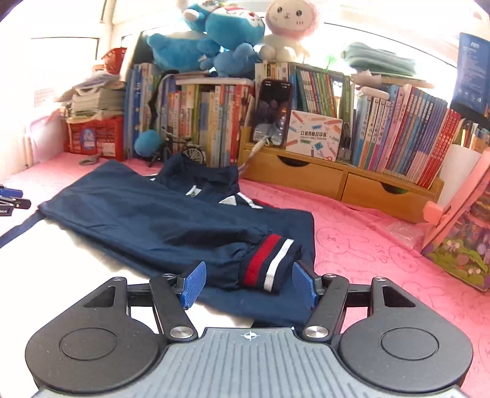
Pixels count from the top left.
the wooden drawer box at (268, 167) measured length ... 0.207 m
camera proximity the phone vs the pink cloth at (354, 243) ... the pink cloth
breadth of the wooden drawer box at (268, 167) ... 0.061 m
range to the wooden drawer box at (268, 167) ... 0.503 m
